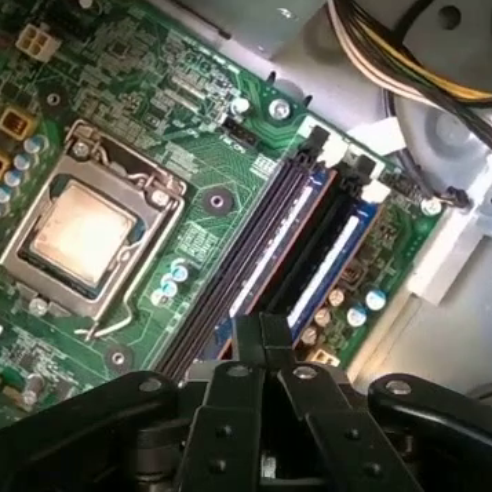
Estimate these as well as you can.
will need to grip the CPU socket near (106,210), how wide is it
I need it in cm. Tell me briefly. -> The CPU socket near (106,210) is approximately 5.0 cm in width.
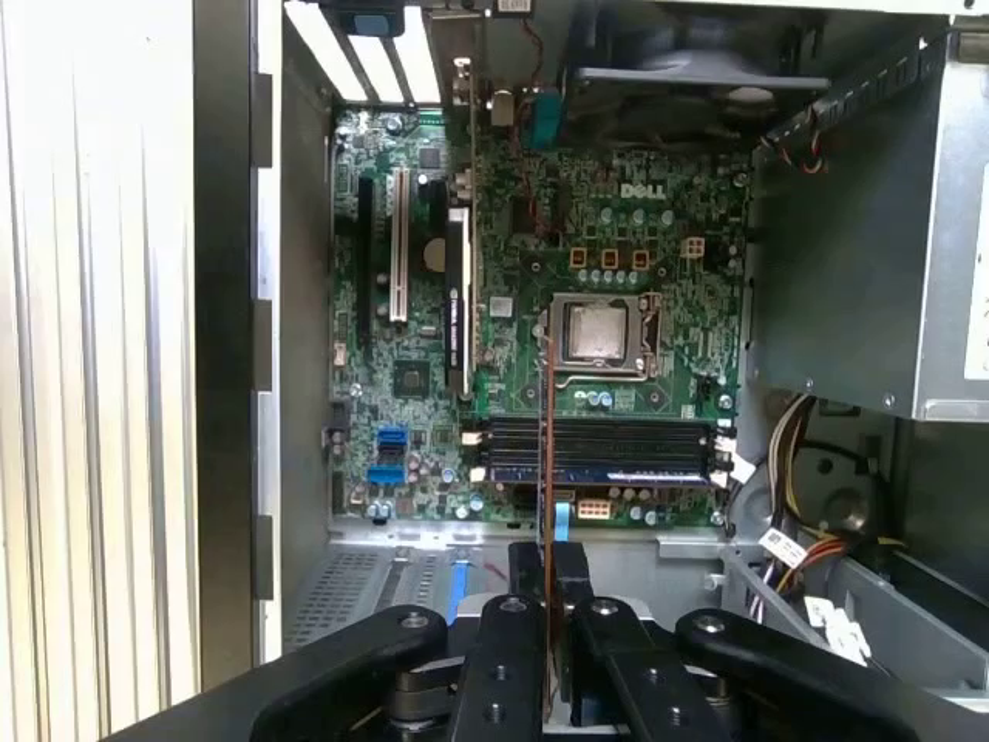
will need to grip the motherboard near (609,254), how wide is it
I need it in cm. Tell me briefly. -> The motherboard near (609,254) is approximately 24.5 cm in width.
